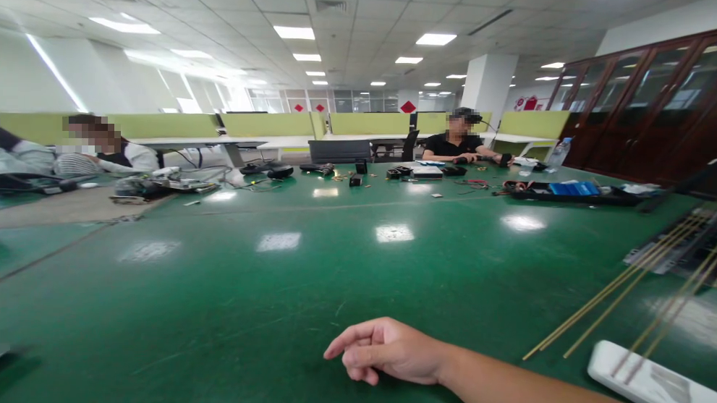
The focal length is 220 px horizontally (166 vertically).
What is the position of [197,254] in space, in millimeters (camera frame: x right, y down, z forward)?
(-382, 172, 567)

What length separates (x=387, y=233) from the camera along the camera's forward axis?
0.62 m

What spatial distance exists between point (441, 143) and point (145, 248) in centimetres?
185.8

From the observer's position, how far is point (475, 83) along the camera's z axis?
5262mm

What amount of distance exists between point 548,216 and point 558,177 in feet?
2.44

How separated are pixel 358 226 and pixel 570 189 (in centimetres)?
83.3

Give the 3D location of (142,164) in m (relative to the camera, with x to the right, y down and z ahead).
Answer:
(-1.570, -0.347, 1.881)

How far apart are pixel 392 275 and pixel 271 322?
0.766 ft

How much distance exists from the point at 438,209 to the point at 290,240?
1.625 ft

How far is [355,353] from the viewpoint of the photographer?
0.21 m

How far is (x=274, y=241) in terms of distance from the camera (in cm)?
60.1

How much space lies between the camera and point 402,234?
1.985ft

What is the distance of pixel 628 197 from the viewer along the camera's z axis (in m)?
0.74

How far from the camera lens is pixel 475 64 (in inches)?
194.68

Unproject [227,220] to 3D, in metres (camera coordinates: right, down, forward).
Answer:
(-0.410, 0.085, 0.757)

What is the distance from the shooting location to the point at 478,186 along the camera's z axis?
0.98 metres

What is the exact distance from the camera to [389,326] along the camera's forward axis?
254 mm

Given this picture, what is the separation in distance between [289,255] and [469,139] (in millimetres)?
1705
